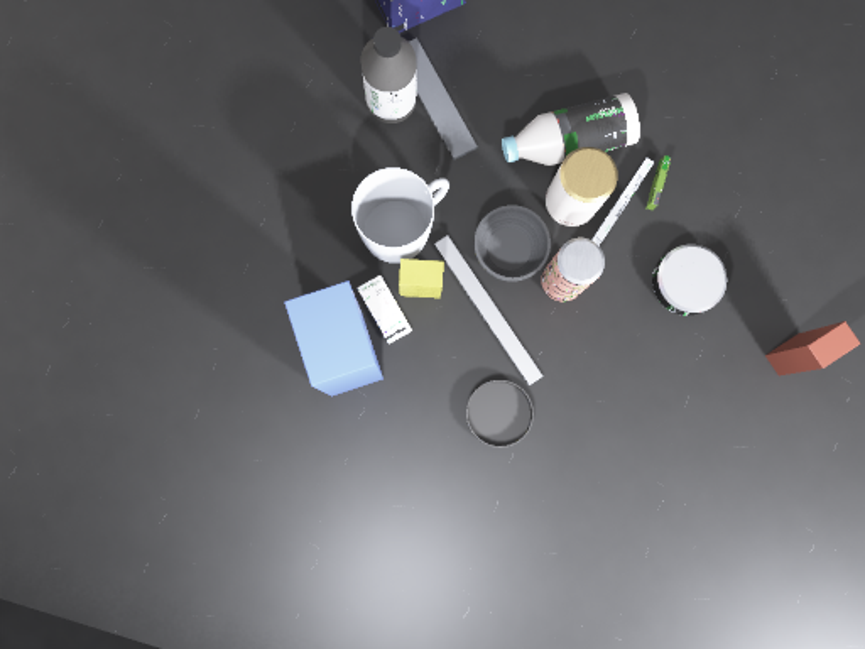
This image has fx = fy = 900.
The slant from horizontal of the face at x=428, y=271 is 0°.
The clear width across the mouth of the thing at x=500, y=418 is 0.079 m.
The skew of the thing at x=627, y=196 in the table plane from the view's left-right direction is 56°.
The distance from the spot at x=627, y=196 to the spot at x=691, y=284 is 0.136 m.
